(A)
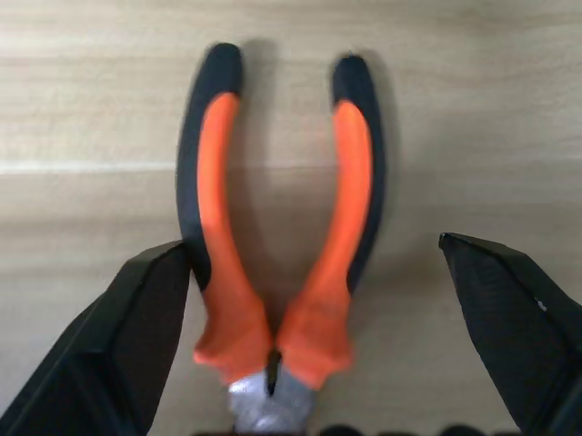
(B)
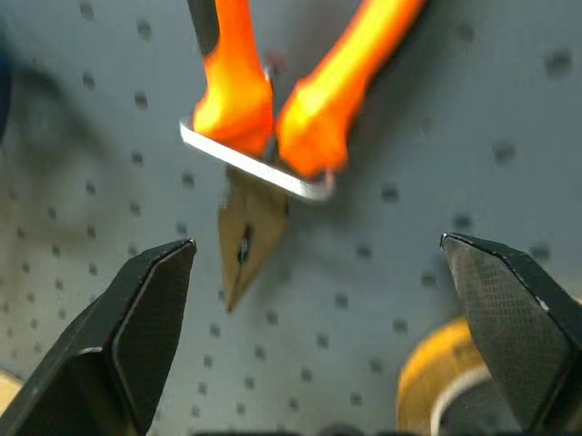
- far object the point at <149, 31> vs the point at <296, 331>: the point at <296, 331>
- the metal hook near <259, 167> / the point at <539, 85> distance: 0.086m
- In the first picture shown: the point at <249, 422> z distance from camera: 0.094m
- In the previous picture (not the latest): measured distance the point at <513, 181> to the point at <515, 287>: 0.060m
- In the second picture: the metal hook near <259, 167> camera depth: 0.117m
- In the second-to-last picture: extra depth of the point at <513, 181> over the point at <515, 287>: 0.046m
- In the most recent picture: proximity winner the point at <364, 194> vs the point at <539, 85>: the point at <539, 85>
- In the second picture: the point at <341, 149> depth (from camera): 0.114m
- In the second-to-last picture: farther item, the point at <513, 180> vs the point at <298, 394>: the point at <513, 180>
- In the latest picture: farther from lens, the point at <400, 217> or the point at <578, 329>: the point at <400, 217>
